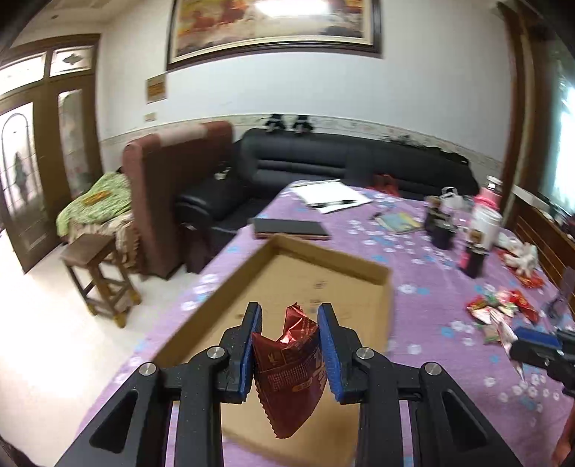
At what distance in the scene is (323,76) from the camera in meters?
1.425

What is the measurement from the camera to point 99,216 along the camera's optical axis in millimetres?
1278

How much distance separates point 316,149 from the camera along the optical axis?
1464mm

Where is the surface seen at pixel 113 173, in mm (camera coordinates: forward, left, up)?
(1926, 1900, 694)

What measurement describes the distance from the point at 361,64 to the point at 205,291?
1809 millimetres

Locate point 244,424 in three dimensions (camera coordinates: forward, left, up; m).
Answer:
(0.158, 0.041, -0.179)

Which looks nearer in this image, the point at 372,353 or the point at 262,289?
the point at 372,353

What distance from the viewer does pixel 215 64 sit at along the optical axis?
1524mm

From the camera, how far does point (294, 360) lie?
0.084m

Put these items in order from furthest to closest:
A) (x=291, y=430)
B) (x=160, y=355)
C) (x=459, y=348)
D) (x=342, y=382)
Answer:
1. (x=459, y=348)
2. (x=160, y=355)
3. (x=291, y=430)
4. (x=342, y=382)

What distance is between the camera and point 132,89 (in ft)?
5.750

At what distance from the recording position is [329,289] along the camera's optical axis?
334mm

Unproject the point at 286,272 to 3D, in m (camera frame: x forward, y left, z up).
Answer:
(0.364, 0.001, -0.062)

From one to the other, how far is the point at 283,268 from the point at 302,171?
124.0cm

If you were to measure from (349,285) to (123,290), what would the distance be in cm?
133.3

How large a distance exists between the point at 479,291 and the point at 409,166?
4.152 feet

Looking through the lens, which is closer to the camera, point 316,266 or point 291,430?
point 291,430

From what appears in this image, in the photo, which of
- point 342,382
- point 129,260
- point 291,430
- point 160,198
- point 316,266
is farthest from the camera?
point 129,260

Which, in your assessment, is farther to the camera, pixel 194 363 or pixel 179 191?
pixel 179 191

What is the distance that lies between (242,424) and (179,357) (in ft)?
0.335

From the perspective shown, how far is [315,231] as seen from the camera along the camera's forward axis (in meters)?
0.469

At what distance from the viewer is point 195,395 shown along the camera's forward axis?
0.051m

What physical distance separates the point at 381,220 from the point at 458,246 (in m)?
0.222
